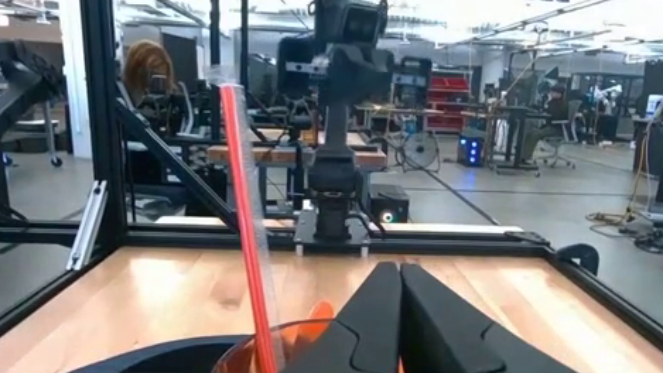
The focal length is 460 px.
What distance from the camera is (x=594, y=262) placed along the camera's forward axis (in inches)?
28.70

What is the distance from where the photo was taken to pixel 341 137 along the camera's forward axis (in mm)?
699

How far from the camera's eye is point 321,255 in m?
0.738

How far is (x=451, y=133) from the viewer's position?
17.868 feet

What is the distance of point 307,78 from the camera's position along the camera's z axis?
1.762 feet

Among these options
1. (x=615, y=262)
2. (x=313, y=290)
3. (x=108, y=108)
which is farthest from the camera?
(x=615, y=262)

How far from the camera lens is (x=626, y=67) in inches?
207.69

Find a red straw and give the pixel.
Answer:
[248, 221]

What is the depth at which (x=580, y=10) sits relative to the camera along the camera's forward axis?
5122mm

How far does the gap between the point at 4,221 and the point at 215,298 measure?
44.7 centimetres

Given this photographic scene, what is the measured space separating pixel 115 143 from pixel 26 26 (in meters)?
4.941

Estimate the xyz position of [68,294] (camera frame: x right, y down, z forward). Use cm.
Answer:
(-31.9, 13.2, 56.2)

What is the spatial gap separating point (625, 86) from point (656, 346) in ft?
18.955

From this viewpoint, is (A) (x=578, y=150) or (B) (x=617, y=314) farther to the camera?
(A) (x=578, y=150)

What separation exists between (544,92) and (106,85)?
5.545 meters

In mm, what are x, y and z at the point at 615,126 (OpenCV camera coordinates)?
(3335, -706, 5264)

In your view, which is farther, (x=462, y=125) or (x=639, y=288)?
(x=462, y=125)

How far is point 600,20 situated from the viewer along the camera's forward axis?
5116mm
